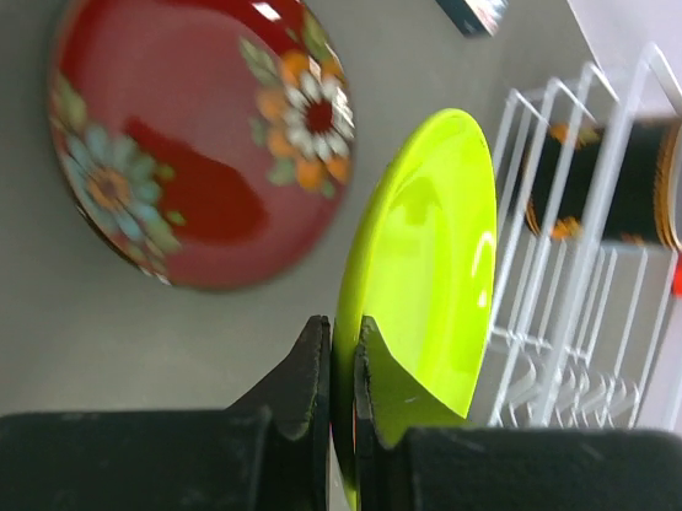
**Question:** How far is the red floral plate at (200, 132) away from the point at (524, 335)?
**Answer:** 14.5 in.

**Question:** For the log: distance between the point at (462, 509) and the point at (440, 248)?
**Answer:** 7.3 in.

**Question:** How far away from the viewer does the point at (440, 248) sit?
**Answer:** 8.3 in.

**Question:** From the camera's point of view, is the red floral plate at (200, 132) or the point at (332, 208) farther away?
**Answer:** The point at (332, 208).

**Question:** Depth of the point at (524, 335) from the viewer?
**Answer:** 18.5 in.

